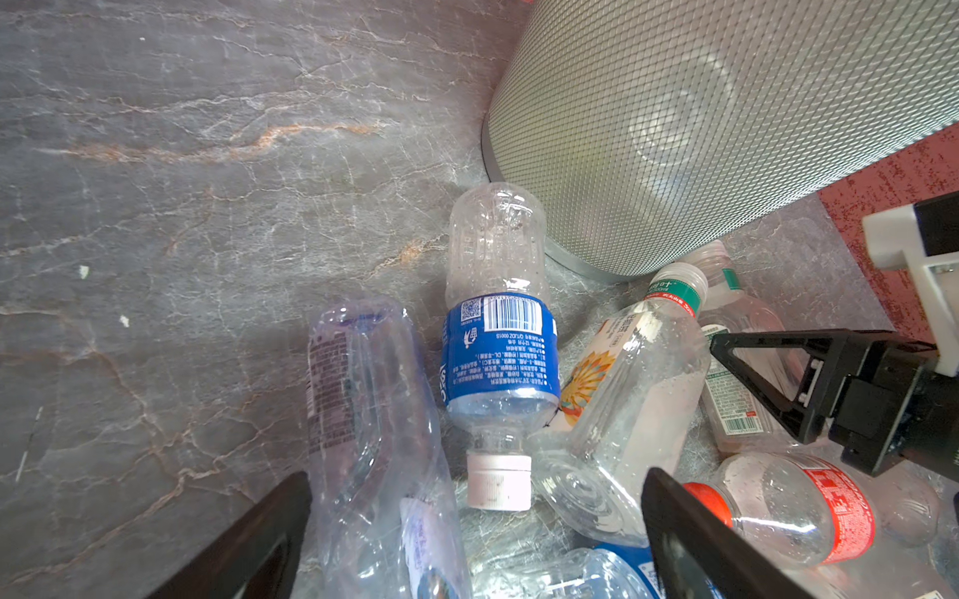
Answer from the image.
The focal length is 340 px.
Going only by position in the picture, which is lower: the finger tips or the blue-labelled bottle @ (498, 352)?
The finger tips.
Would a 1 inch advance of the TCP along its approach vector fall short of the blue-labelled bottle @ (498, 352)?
Yep.
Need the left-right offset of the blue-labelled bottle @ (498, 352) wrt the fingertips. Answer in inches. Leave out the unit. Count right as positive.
0.5
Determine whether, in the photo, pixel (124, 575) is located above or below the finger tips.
Below.
